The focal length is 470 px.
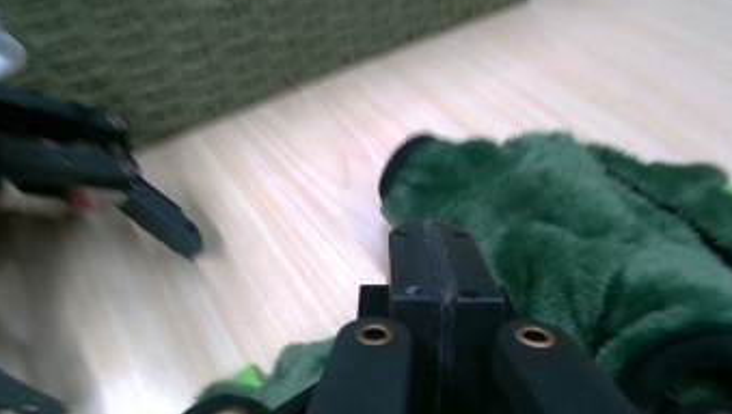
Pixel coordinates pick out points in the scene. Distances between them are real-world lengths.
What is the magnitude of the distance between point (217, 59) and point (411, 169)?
146mm

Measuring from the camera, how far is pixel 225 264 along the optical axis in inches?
8.99

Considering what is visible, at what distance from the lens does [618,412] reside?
5.2cm

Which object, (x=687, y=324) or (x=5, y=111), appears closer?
(x=687, y=324)

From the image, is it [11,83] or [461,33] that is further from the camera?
[461,33]

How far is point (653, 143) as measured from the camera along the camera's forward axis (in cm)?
26.7

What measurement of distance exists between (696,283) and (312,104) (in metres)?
0.235

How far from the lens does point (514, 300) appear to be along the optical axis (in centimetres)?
16.1

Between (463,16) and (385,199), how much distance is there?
0.706 ft

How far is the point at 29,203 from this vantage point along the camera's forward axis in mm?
262

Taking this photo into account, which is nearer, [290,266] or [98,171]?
[98,171]

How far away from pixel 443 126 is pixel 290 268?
0.130 meters

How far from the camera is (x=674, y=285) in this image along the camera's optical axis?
5.16 inches

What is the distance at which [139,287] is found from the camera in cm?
22.2

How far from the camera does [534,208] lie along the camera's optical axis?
173 millimetres

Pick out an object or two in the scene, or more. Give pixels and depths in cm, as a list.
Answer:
- plush cloth [622,233]: 15.6 cm

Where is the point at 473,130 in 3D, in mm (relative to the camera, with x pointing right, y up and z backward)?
(65, 46, -281)

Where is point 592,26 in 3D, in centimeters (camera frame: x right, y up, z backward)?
(17.0, 13.5, -35.0)
